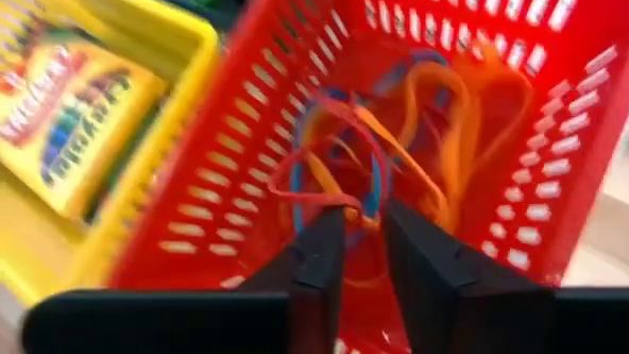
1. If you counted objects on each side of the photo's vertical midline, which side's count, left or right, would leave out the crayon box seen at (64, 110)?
right
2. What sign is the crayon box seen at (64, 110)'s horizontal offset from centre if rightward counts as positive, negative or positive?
negative
